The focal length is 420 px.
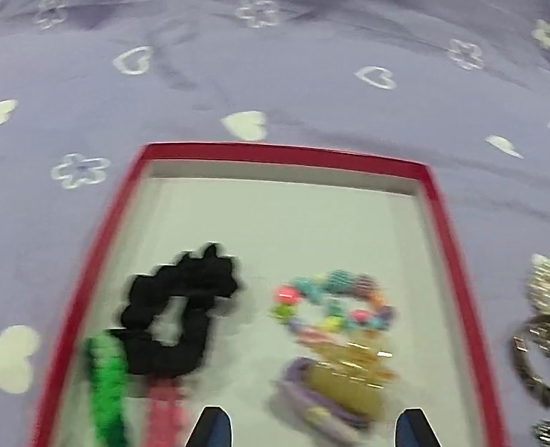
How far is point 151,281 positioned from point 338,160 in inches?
6.36

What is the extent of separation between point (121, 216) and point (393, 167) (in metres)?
0.194

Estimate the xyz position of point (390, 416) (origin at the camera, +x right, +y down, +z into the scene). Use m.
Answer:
(0.057, 0.094, 0.187)

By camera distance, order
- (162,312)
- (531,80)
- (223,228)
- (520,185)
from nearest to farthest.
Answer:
1. (162,312)
2. (223,228)
3. (520,185)
4. (531,80)

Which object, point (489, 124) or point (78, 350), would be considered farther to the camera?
point (489, 124)

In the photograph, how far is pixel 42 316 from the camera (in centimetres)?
21.2

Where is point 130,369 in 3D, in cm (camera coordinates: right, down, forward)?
(-7.0, 6.7, 18.5)

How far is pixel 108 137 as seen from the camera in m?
0.328

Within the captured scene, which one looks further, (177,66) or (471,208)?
(177,66)

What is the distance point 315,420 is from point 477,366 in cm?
8.9

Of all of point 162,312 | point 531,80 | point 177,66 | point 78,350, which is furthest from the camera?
point 531,80

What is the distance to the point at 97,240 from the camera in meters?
0.230

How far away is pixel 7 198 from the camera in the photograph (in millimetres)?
272

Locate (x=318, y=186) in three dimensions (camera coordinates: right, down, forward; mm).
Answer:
(32, -28, 314)

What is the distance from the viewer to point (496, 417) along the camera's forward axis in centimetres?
16.4

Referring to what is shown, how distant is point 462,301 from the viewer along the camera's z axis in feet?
0.722

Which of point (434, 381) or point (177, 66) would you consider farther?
point (177, 66)

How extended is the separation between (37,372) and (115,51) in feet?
1.084

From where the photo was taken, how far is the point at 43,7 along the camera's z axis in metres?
0.397

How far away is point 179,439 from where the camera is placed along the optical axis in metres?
0.171

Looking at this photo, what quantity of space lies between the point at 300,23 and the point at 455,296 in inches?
13.51

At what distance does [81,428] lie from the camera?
0.172m

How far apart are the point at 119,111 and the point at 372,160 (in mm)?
220
